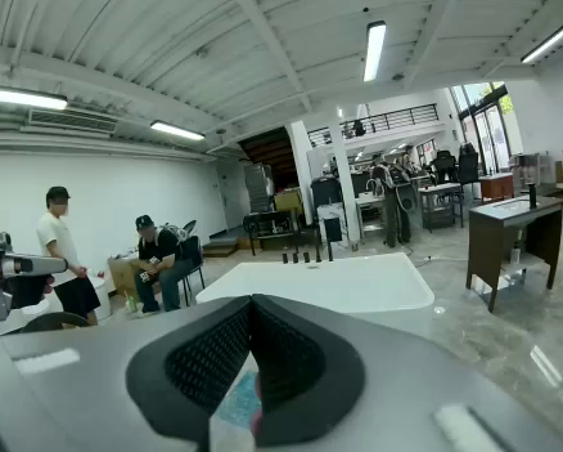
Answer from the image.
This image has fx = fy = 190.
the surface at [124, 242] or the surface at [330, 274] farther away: the surface at [124, 242]
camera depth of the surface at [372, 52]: 162 centimeters
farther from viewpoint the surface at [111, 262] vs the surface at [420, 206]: the surface at [420, 206]
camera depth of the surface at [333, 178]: 395 centimeters
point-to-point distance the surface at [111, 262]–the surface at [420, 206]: 559 centimeters
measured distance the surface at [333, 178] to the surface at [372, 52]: 250 centimeters
